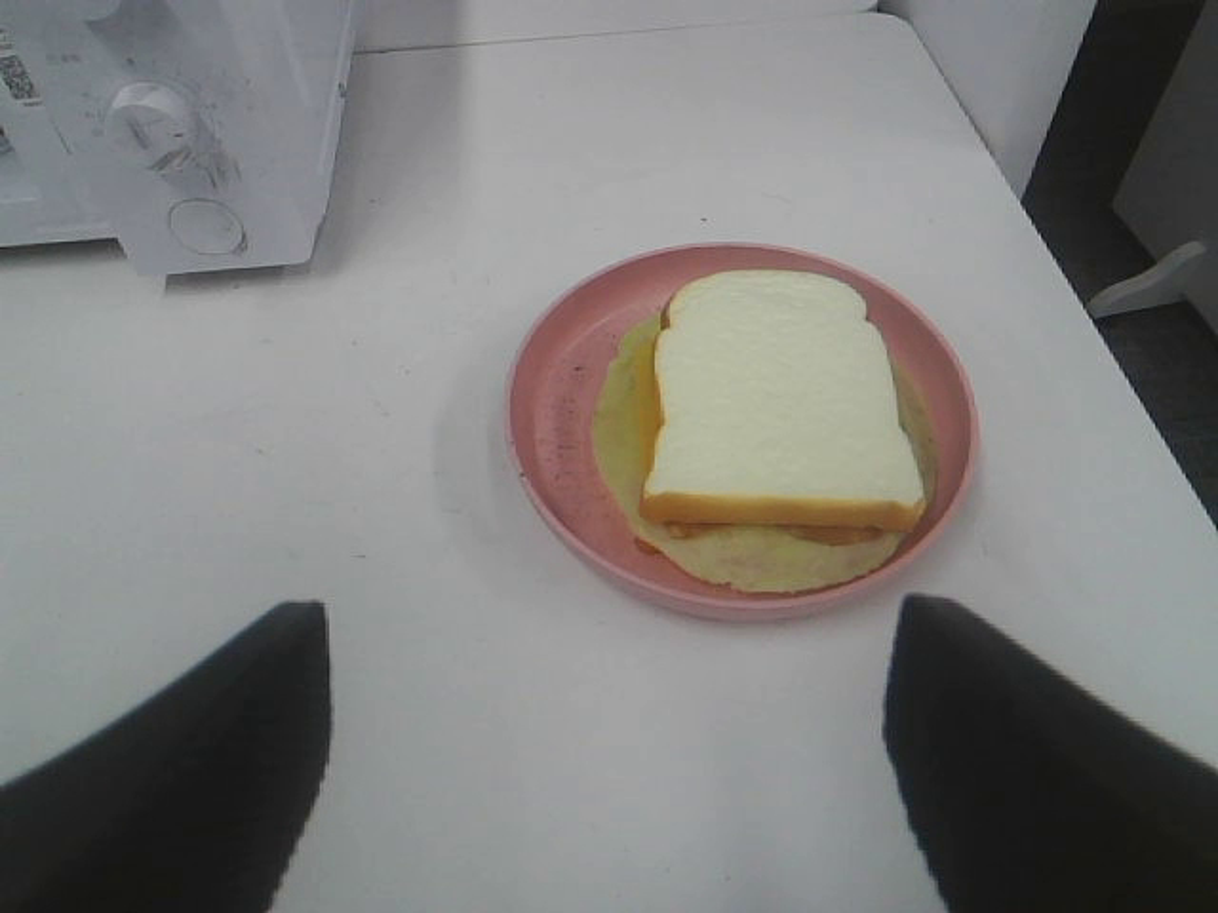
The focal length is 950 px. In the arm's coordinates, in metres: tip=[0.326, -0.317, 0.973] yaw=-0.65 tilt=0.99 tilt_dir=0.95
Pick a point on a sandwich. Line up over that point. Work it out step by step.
Sandwich: at (779, 404)
Going straight down, the gripper lands: below the image
Error right in the image ≈ 0.069 m
Error up in the image ≈ 0.190 m
Image right, in the arm's axes = (cos(yaw), sin(yaw)) = (cos(-0.65), sin(-0.65)) = (0.796, -0.605)
Image up, in the arm's axes = (-sin(yaw), cos(yaw)) = (0.605, 0.796)
Move = error right × image right + error up × image up = 0.069 × (0.796, -0.605) + 0.190 × (0.605, 0.796) = (0.170, 0.109) m
New position = tip + move = (0.326, -0.317) + (0.170, 0.109) = (0.496, -0.208) m
Distance to move = √(0.170² + 0.109²) = 0.202 m
Lined up before moving (within 0.02 m)? 0.202 ≥ 0.02, so no
